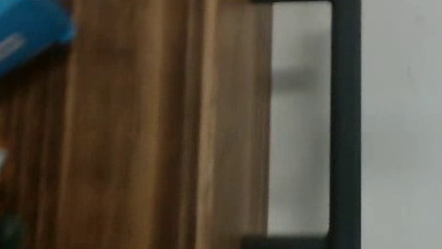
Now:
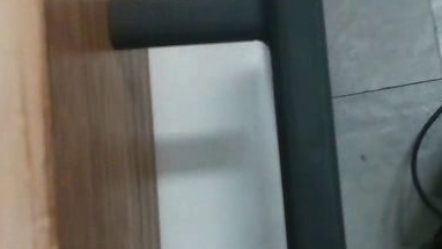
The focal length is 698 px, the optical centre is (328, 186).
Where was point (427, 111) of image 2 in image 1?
out of view
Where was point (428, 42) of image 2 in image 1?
out of view
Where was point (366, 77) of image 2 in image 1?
out of view
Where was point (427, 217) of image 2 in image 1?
out of view
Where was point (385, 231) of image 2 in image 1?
out of view
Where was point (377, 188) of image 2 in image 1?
out of view
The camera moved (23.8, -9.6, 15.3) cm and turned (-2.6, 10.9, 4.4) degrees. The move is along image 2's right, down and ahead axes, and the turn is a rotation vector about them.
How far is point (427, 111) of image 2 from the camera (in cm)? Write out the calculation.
Match in image 1: out of view, so can't triangulate
Estimated depth ≈ 82.1 cm
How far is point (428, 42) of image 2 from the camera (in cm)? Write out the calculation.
Match in image 1: out of view, so can't triangulate
Estimated depth ≈ 83.3 cm
